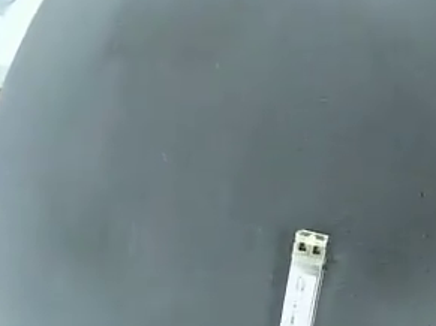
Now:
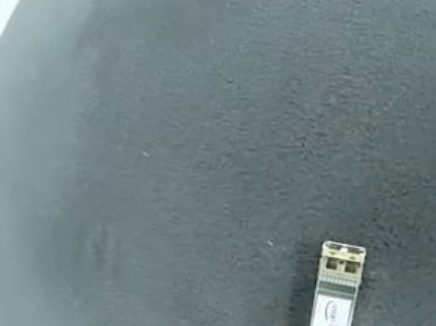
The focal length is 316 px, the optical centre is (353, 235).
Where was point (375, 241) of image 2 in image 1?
[339, 229]
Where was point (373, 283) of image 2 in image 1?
[336, 263]
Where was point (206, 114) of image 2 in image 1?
[215, 120]
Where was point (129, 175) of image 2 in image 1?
[150, 167]
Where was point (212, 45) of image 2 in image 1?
[222, 62]
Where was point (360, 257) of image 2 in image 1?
[323, 242]
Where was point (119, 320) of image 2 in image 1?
[132, 288]
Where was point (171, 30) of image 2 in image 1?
[189, 46]
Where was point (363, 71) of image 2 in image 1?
[343, 87]
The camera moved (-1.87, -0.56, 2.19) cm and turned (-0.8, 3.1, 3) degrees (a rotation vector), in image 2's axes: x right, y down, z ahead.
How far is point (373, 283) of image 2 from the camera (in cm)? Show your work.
Match in image 1: (336, 263)
Lens distortion: small
Corrected for the turn = (336, 263) rotated by (0.8, -3.1, -3) degrees = (320, 260)
Disparity in x = 320 - 373 = -53 px
Pixels from centre = 320 - 353 = -33 px
Depth = (focal length × move right - pixels from centre × move ahead) / disparity = (316 × (-1.87) - (-33) × 2.19) / (-53) = (-590.92 - (-72.27)) / (-53) = -518.65 / (-53) = 9.8 cm
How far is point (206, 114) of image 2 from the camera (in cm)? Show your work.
Match in image 1: (215, 120)
Lens distortion: too large to triangulate
Estimated depth ≈ 10.8 cm
